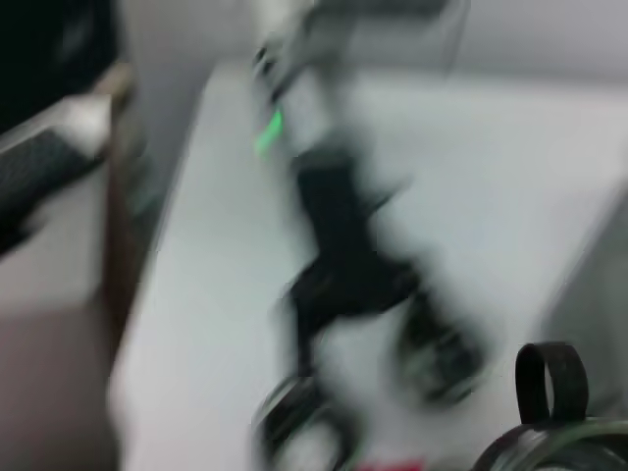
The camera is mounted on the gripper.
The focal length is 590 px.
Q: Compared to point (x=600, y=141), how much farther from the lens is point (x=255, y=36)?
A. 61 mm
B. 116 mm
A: B
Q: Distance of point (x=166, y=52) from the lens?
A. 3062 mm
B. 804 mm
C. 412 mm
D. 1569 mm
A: B
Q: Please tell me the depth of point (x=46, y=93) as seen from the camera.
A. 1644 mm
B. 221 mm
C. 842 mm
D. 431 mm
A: C
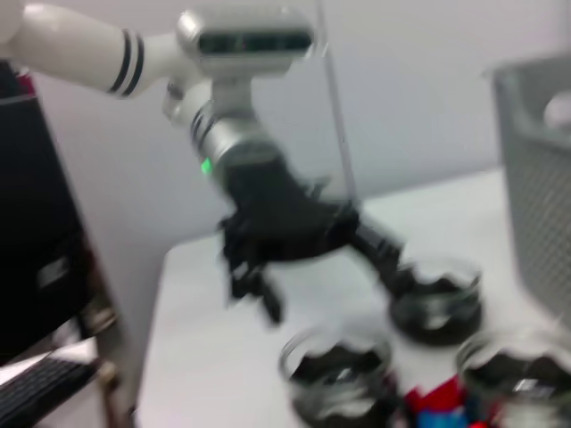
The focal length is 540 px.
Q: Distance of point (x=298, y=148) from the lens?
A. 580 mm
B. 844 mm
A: B
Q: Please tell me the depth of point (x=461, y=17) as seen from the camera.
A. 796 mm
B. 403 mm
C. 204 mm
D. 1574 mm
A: A
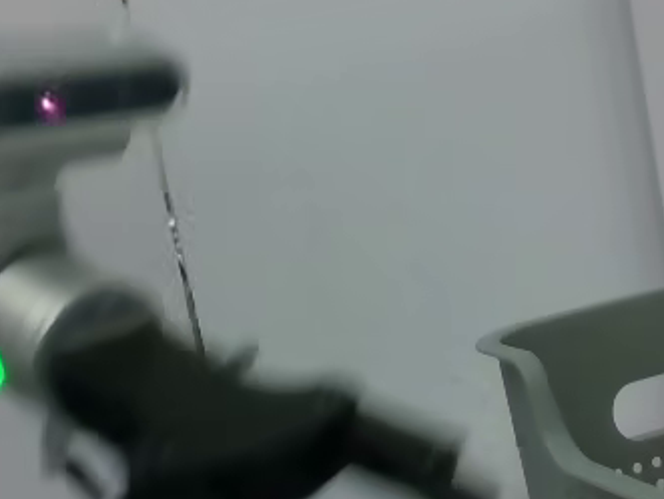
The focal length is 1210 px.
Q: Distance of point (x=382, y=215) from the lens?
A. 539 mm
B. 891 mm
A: B
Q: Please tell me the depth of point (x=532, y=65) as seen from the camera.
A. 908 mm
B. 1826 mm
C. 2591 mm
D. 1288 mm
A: A
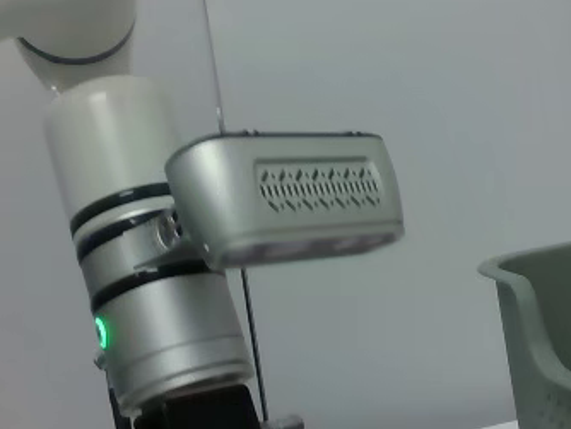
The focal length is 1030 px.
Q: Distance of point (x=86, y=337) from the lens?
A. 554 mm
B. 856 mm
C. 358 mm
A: B
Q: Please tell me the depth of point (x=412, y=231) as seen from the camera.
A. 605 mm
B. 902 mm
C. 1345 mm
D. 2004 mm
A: B
